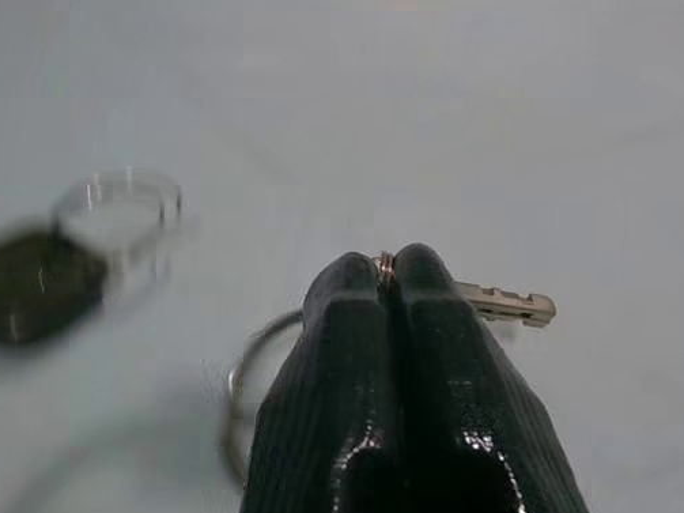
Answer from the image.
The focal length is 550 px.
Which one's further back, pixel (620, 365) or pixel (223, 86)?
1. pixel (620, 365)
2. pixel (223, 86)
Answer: 2
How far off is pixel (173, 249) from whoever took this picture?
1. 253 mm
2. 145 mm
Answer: 2
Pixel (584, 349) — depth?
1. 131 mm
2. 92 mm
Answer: 1
